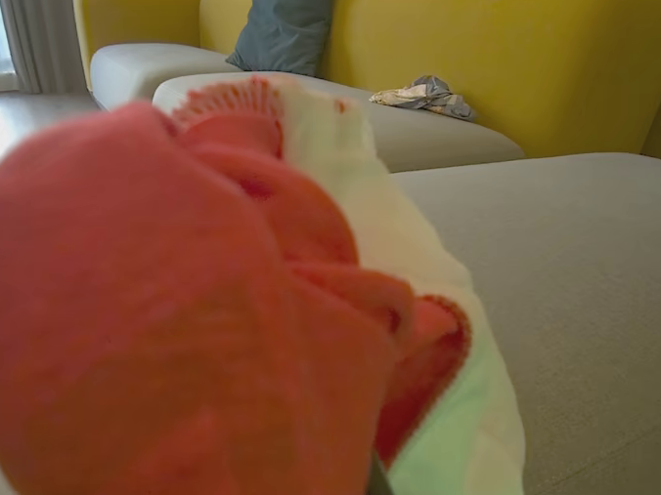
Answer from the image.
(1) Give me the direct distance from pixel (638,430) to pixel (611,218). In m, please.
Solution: 0.341 m
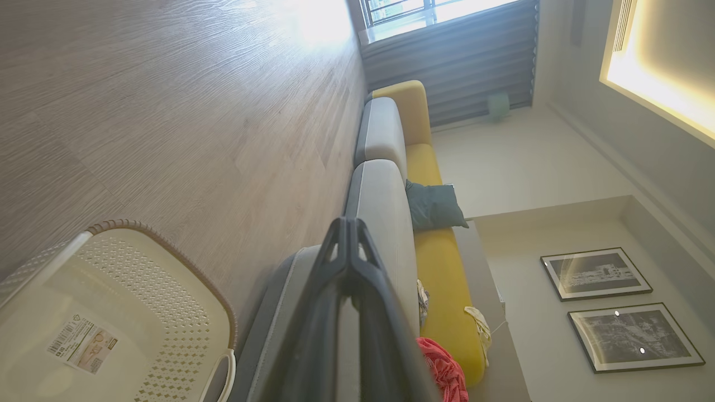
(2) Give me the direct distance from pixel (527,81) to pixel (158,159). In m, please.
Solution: 4.024 m
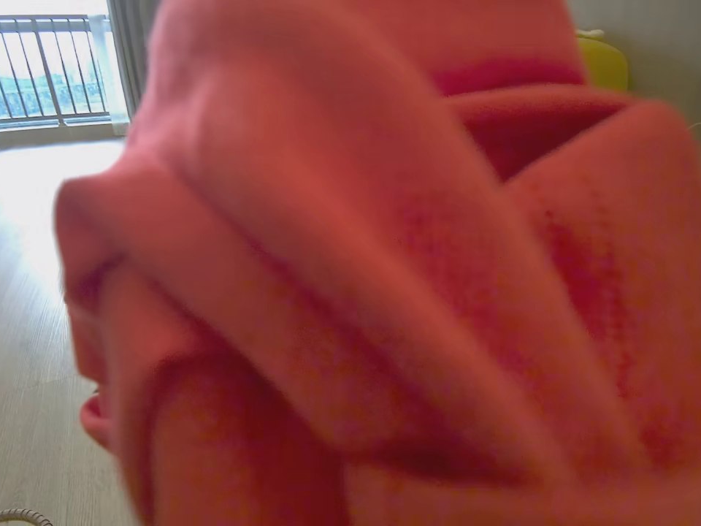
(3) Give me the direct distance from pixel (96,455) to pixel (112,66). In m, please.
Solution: 3.427 m
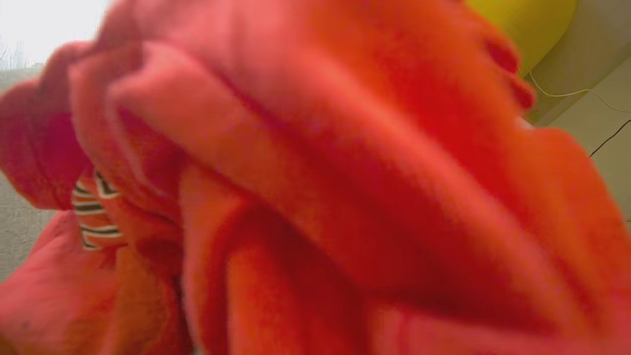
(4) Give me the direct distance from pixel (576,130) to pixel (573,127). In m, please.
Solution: 0.014 m
